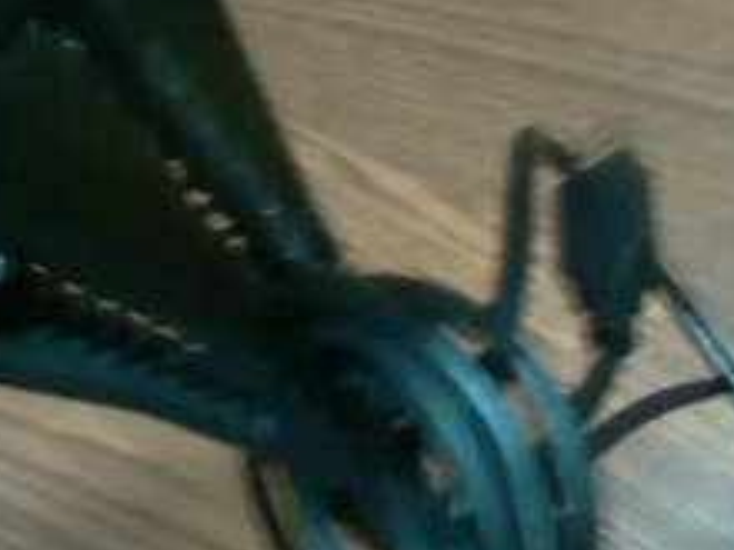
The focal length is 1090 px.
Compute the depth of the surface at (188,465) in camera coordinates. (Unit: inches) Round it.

Around 18 inches.

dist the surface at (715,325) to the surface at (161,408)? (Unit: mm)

My estimate is 296 millimeters.

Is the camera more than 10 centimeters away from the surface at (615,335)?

yes

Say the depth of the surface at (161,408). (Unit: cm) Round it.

Its depth is about 17 centimeters.

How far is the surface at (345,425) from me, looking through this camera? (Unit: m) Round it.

It's about 0.16 meters away.

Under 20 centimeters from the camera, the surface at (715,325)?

no

